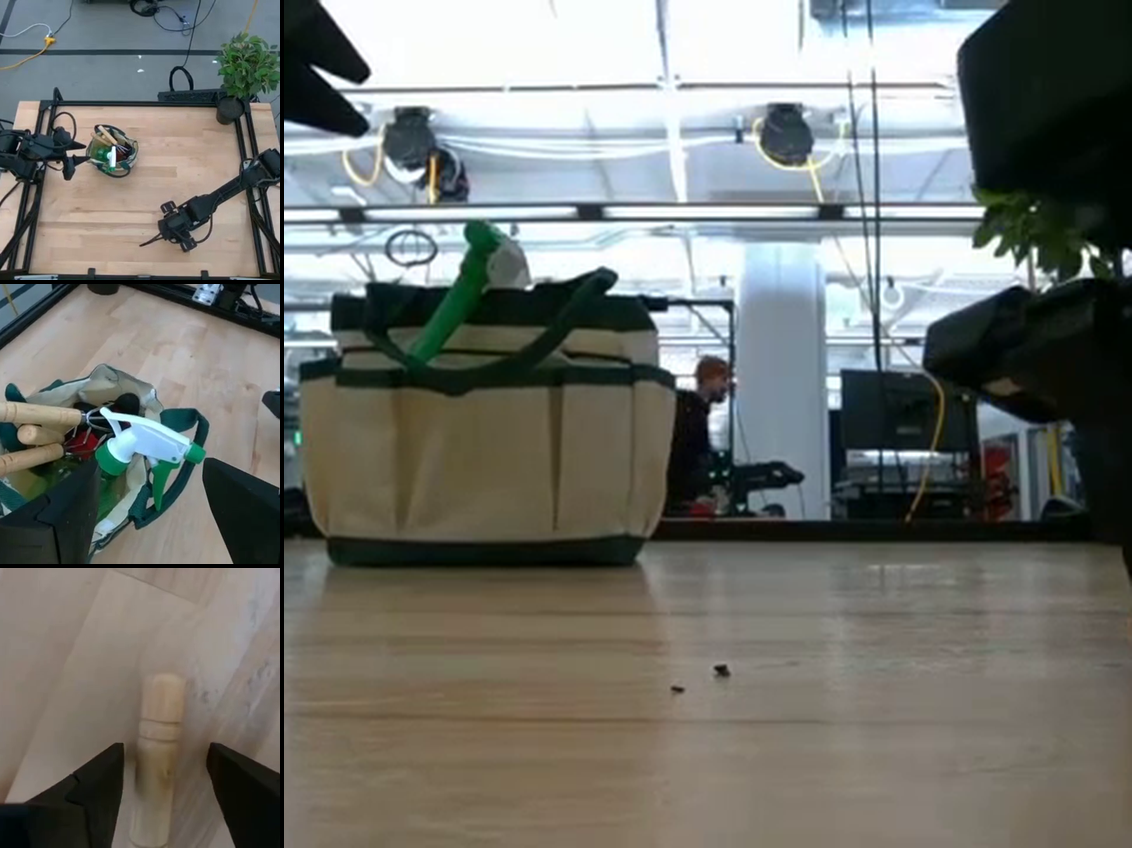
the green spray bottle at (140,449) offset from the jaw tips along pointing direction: 9.8 centimetres
